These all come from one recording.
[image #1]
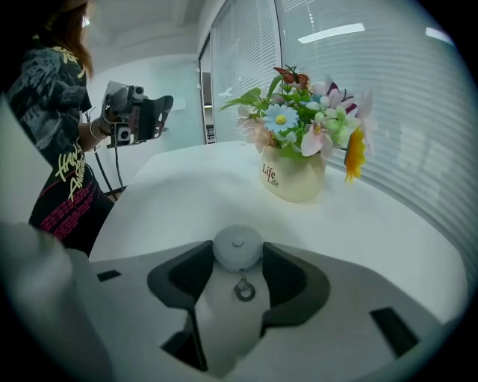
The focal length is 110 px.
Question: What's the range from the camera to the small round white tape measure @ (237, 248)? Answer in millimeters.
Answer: 95 millimeters

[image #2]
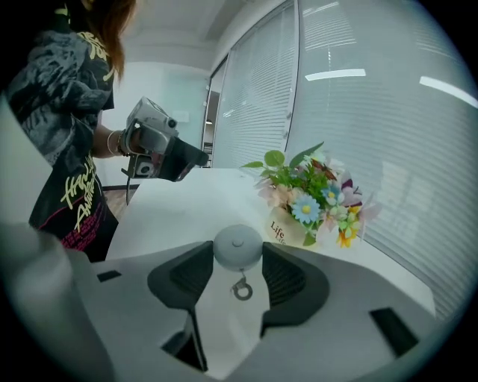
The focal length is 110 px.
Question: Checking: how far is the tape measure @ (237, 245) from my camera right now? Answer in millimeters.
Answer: 94 millimeters

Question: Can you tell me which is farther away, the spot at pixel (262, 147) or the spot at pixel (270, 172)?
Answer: the spot at pixel (262, 147)

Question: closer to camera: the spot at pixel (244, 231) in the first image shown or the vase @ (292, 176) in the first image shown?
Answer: the spot at pixel (244, 231) in the first image shown

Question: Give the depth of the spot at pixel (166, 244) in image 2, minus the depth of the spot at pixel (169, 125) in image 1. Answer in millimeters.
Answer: -1344 millimeters

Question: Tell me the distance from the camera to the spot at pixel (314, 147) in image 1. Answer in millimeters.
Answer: 92 millimeters

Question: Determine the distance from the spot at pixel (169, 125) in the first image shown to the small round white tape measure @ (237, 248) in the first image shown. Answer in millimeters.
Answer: 2152 millimeters

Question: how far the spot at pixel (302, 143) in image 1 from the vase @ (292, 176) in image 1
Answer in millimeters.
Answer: 65 millimeters

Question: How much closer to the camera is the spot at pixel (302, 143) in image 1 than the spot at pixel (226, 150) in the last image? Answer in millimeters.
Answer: 978 millimeters

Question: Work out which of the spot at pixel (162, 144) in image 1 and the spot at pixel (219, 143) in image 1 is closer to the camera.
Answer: the spot at pixel (219, 143) in image 1

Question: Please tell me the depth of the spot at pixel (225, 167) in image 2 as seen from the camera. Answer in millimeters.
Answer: 1098 millimeters

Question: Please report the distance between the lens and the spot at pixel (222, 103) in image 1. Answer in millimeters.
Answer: 918 millimeters

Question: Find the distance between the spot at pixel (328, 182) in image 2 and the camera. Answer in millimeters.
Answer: 135 millimeters

